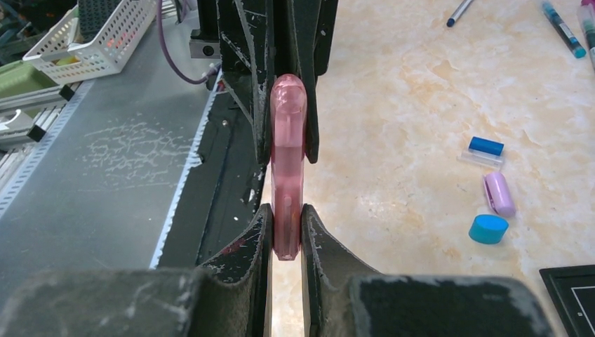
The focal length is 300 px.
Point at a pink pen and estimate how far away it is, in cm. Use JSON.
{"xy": [288, 94], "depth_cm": 9.7}
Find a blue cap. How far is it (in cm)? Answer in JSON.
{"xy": [490, 226], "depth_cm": 26.1}
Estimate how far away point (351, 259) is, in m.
0.084
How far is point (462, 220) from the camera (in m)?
0.300
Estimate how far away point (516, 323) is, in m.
0.032
